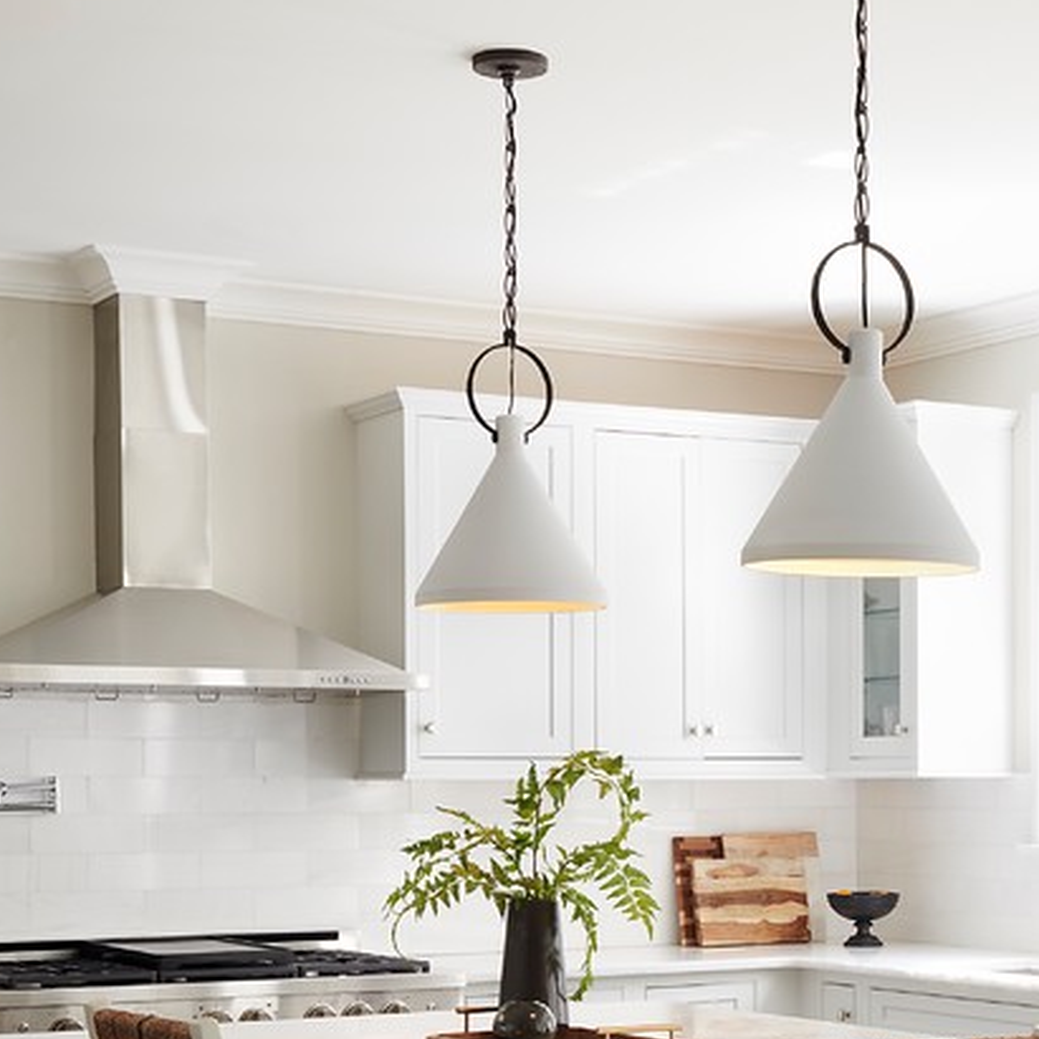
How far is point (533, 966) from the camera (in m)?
4.18
